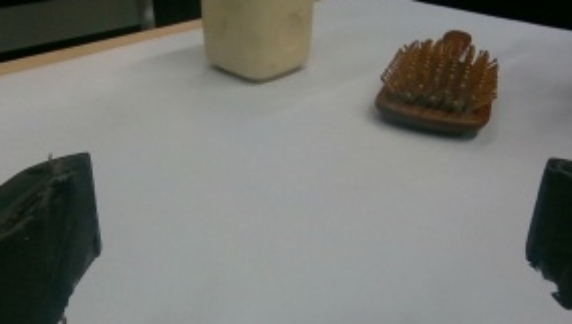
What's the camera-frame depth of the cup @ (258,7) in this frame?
35.0 cm.
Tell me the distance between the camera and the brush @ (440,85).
It's 32.9 cm away.
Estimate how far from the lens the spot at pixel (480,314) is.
18.9 cm, roughly.
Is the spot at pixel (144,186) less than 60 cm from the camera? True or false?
true
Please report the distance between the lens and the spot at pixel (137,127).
It's 31.6 cm away.
